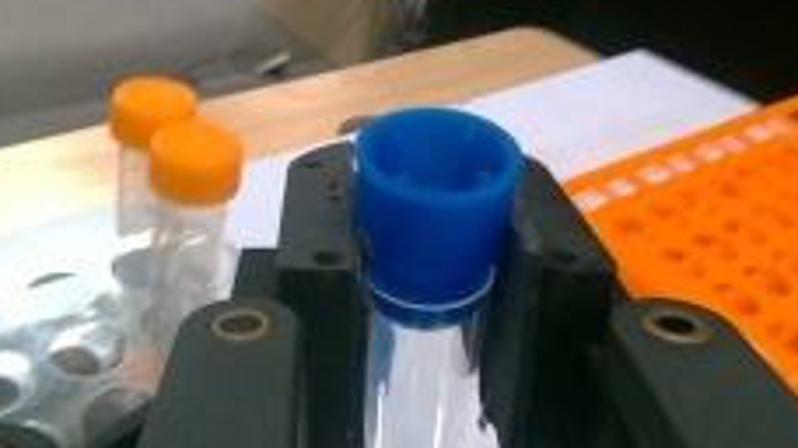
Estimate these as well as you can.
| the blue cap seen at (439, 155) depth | 10.8 centimetres |
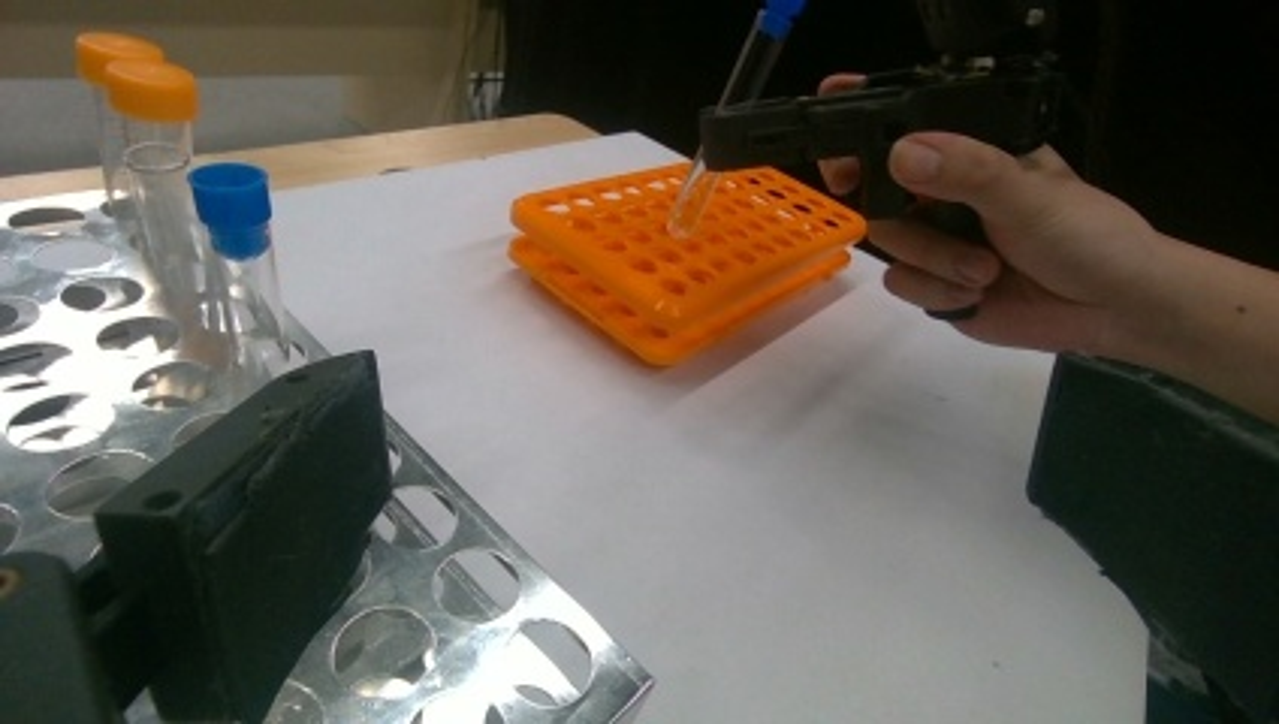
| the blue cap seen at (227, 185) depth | 15.3 centimetres |
